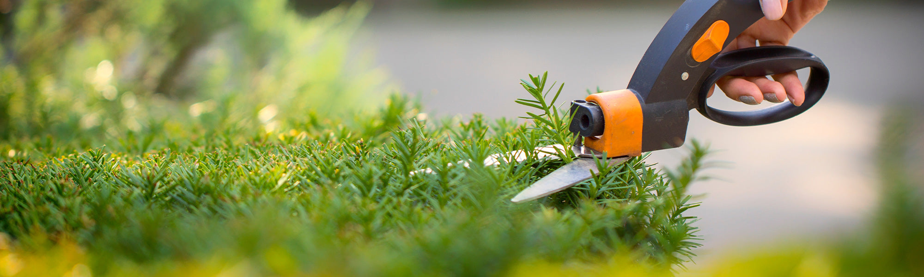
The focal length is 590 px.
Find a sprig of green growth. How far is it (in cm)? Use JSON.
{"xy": [548, 113], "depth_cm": 45.8}
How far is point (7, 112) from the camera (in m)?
0.717
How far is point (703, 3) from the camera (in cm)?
46.2
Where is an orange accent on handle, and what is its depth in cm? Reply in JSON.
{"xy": [618, 123], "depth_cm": 44.5}
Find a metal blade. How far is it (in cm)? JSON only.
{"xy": [562, 178], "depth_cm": 41.2}
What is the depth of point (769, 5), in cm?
46.8
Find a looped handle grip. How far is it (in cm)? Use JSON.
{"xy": [763, 68], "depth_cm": 52.8}
